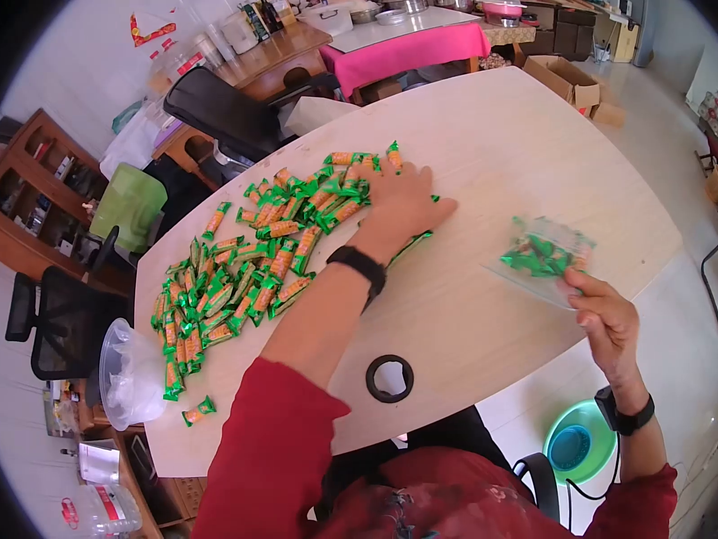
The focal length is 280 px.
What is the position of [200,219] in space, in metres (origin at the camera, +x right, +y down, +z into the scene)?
(-0.385, -0.125, 0.579)

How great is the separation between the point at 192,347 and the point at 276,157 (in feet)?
1.39

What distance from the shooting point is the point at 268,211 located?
0.45 m

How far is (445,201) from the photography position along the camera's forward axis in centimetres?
37.1

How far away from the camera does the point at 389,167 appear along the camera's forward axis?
40.1cm

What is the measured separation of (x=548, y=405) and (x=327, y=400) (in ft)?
2.98

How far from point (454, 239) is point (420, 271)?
6.7 centimetres

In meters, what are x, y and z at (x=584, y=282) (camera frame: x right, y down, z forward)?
(0.222, 0.009, 0.204)

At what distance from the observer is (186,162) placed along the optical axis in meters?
0.99

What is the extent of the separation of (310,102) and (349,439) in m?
0.98

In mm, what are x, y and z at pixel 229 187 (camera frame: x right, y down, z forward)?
(-303, -193, 574)

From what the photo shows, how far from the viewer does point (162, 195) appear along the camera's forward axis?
127.2 centimetres

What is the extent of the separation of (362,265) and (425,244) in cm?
12.7

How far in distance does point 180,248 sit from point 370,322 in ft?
1.69

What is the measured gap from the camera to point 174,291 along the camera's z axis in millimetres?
462

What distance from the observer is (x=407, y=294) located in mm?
349

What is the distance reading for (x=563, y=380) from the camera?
2.167 ft

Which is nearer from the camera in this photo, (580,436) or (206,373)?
(206,373)

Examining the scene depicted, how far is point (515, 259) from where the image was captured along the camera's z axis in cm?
28.0
